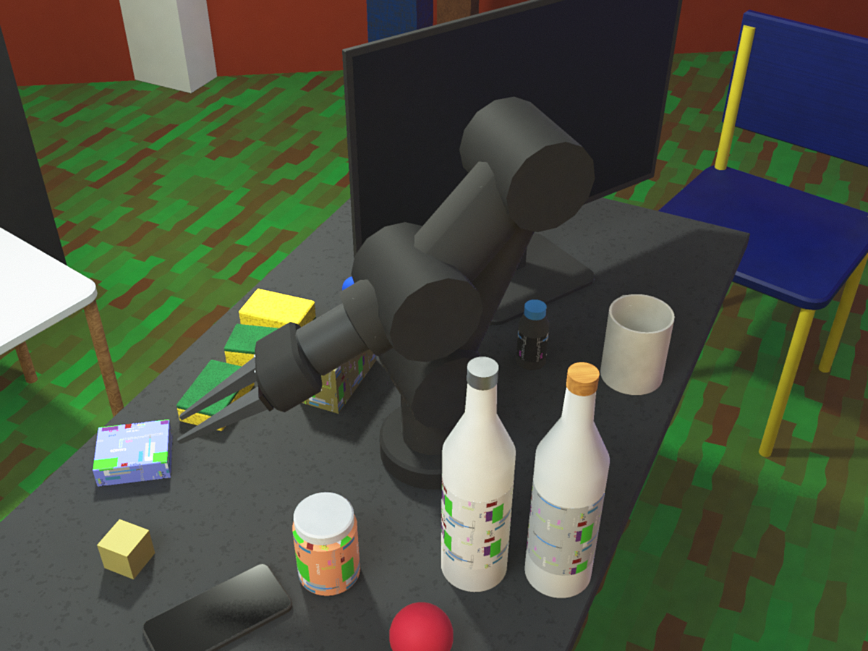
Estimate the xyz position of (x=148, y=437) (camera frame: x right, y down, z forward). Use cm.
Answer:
(-36.4, 14.2, 125.3)

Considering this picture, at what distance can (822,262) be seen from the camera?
211.9 centimetres

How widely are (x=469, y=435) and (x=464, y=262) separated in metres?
0.180

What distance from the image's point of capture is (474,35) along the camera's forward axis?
1.265 meters

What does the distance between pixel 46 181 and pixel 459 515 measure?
269.8 centimetres

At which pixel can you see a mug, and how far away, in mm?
(634, 350), 1314 mm

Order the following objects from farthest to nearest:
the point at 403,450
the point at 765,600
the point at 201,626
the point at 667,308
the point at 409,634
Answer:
1. the point at 765,600
2. the point at 667,308
3. the point at 403,450
4. the point at 201,626
5. the point at 409,634

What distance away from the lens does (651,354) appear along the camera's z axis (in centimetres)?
131.8

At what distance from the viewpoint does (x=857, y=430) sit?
2368mm

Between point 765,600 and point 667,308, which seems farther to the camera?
point 765,600

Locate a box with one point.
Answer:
[133, 453]

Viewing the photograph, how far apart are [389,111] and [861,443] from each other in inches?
63.86

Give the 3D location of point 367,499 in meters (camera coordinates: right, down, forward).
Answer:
(-0.082, 0.214, 1.211)

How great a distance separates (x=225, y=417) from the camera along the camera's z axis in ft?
3.397

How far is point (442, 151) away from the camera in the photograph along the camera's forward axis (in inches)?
52.66

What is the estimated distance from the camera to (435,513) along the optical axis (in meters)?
1.193

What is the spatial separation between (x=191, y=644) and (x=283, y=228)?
213.1 centimetres

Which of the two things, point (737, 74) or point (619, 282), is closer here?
point (619, 282)

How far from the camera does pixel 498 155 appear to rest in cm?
101.8
